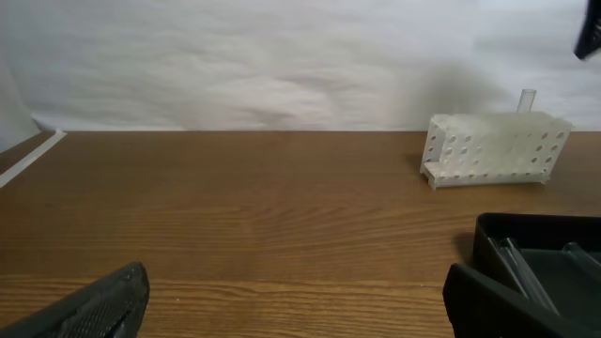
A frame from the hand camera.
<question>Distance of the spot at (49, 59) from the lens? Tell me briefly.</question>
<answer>In camera coordinates, the spot at (49, 59) has a depth of 0.604 meters.</answer>
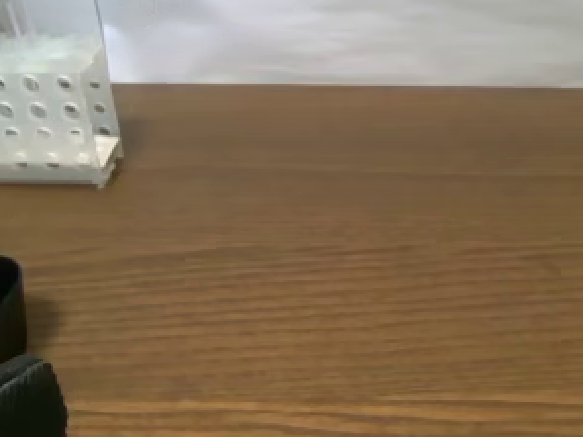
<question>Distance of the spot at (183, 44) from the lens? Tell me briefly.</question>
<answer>In camera coordinates, the spot at (183, 44) has a depth of 0.618 meters.</answer>
